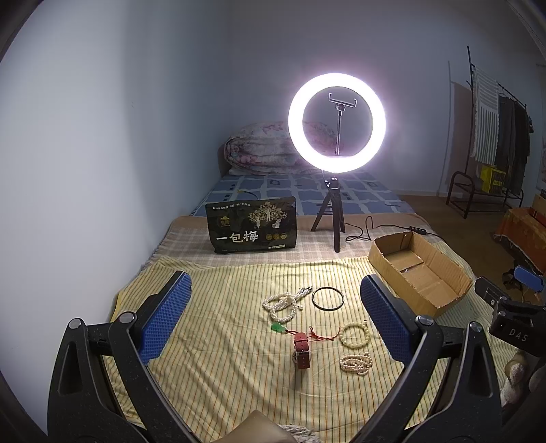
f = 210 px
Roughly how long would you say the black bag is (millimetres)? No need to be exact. End to end, the black bag spans about 236mm.
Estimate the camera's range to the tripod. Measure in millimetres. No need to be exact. The range from the camera to the tripod is 566mm.
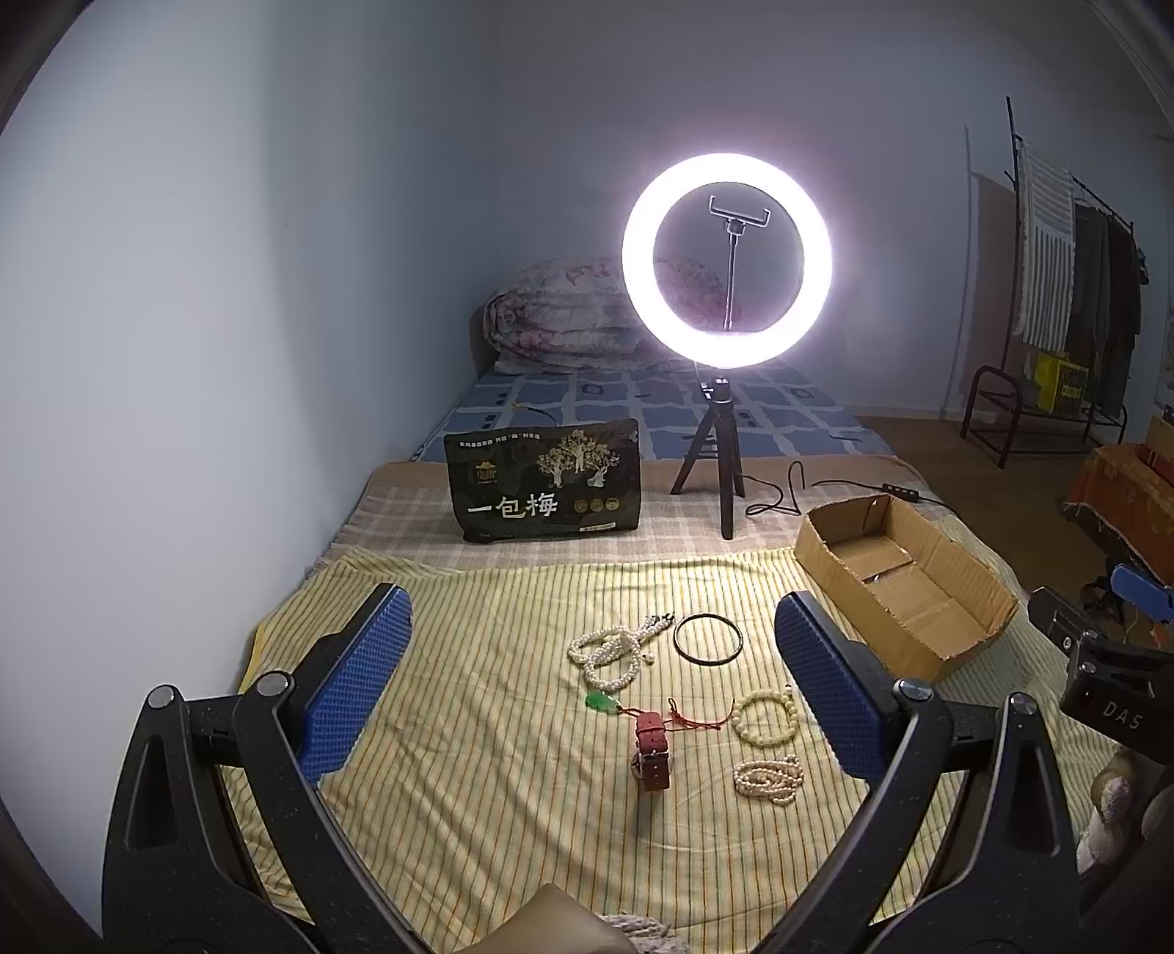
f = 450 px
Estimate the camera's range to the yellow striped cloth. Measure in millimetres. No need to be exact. The range from the camera to the yellow striped cloth is 278mm.
